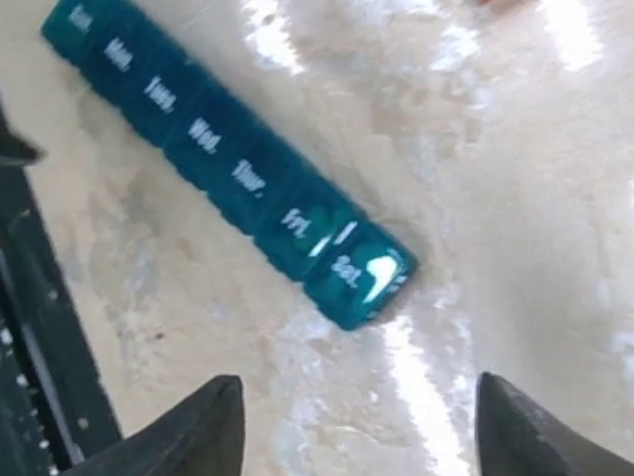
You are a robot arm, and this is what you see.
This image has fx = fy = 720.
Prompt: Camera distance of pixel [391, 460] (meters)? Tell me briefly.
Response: 0.293 metres from the camera.

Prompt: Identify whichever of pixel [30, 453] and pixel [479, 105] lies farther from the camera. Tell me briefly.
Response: Pixel [30, 453].

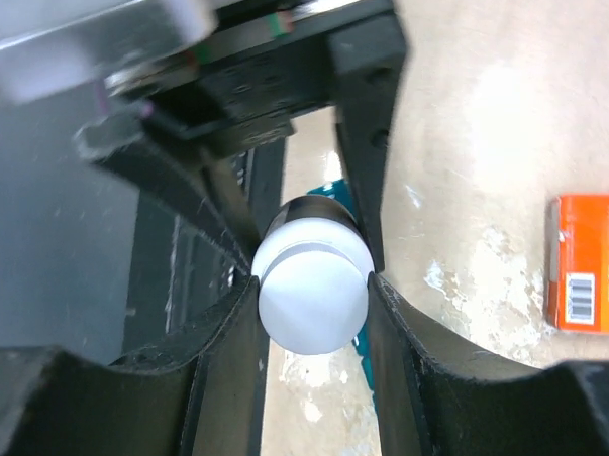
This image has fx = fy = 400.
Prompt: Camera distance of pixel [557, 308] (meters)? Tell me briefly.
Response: 0.278 metres from the camera.

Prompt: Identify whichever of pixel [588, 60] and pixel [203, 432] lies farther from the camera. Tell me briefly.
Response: Pixel [588, 60].

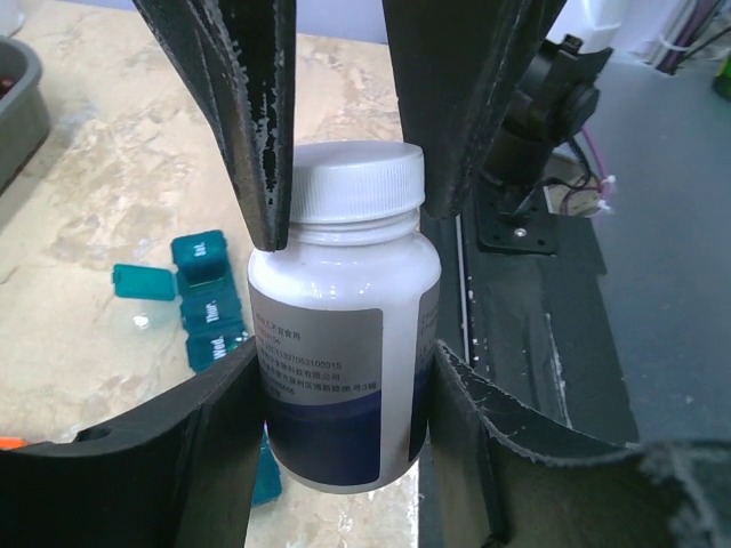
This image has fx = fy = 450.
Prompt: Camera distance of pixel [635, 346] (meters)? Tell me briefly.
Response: 0.344 metres from the camera.

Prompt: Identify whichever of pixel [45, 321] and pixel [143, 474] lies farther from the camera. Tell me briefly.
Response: Pixel [45, 321].

